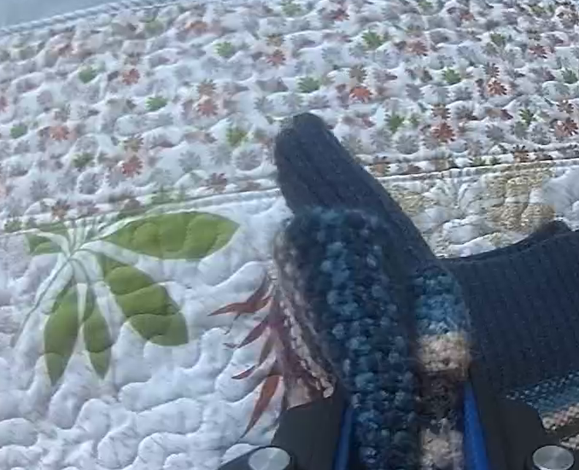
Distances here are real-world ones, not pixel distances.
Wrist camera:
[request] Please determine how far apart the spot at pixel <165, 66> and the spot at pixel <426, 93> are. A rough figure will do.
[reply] The distance is about 0.18 m.
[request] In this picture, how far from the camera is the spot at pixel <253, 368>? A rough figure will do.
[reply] 0.29 m.
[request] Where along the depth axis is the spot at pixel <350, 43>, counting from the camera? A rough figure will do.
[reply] It's about 0.35 m away.
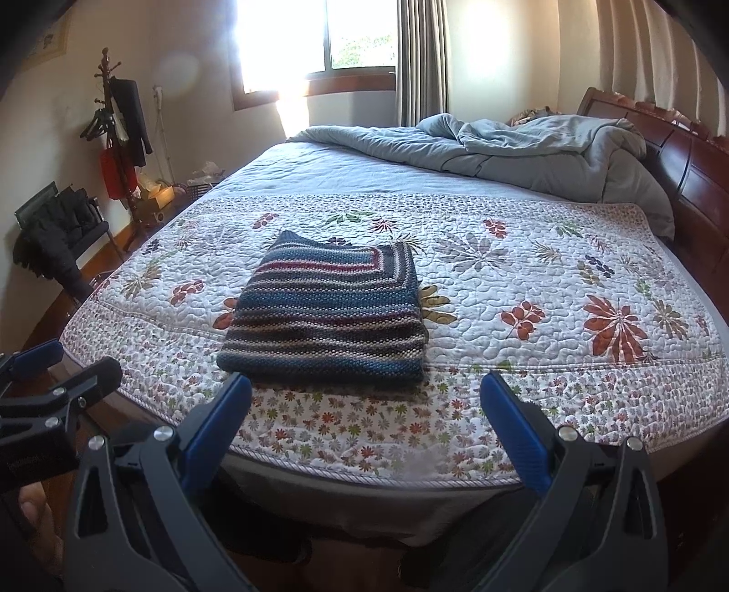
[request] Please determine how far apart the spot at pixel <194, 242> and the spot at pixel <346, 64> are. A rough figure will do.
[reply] The distance is about 2.00 m.
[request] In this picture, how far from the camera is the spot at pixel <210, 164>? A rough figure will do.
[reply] 2.08 m.
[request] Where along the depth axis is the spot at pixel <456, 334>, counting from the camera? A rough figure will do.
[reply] It's about 0.37 m away.
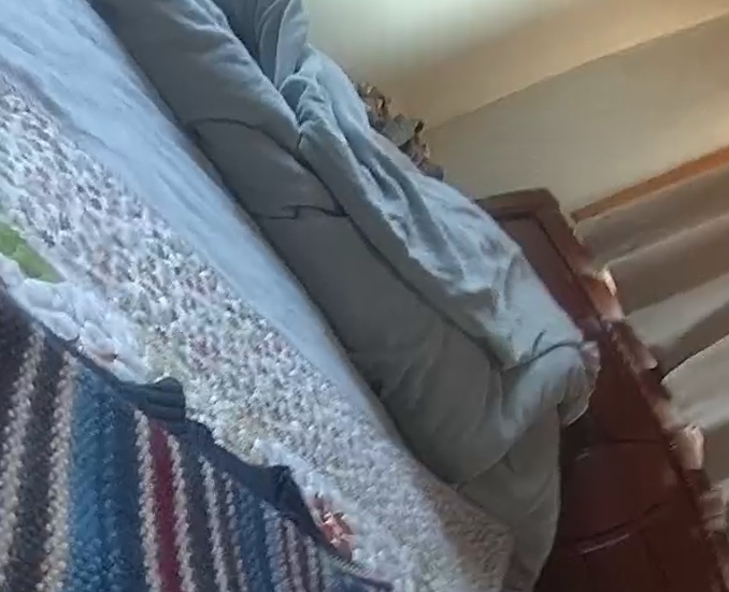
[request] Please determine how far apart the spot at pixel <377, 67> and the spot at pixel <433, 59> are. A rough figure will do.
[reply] The distance is about 0.20 m.
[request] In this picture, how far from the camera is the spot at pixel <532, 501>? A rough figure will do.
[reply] 1.10 m.
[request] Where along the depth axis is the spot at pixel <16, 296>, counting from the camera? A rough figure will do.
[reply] It's about 0.26 m away.
